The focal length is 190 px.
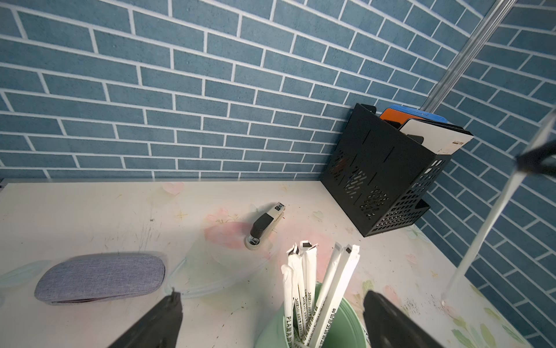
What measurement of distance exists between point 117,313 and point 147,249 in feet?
0.351

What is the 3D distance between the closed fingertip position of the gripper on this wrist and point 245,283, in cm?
32.5

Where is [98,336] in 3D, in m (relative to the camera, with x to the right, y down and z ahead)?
(-0.246, 0.199, 0.276)

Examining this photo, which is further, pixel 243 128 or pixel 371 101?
pixel 371 101

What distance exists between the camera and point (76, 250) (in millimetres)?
346

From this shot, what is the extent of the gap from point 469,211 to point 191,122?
0.849 meters

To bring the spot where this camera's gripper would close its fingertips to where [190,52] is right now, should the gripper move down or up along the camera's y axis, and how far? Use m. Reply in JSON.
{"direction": "up", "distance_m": 0.300}

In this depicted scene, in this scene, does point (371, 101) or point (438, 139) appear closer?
point (438, 139)

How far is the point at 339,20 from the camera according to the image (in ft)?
1.431

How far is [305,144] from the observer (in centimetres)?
62.8

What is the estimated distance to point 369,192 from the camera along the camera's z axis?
541mm

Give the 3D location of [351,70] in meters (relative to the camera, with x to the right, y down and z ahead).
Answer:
(0.214, -0.290, 0.521)

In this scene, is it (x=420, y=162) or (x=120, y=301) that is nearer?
(x=120, y=301)

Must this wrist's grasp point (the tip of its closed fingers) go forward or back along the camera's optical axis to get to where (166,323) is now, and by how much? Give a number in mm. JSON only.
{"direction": "back", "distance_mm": 17}

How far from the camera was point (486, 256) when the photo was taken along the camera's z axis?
0.569m

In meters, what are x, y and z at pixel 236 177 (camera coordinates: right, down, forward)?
(-0.115, -0.027, 0.625)

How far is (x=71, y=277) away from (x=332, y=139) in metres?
0.678

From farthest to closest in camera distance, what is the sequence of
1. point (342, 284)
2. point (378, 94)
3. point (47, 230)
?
point (378, 94) → point (47, 230) → point (342, 284)

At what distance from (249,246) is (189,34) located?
41.8 cm

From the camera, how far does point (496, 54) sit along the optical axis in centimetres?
54.4

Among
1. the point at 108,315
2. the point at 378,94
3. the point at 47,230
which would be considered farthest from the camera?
the point at 378,94

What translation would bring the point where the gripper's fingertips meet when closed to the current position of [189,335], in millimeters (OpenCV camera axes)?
(-130, 169, 212)

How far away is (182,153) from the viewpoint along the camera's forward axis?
516mm

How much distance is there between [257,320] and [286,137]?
0.440 m

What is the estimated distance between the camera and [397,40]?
0.504 meters

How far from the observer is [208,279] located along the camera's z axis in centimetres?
37.5

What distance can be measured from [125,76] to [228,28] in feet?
0.717
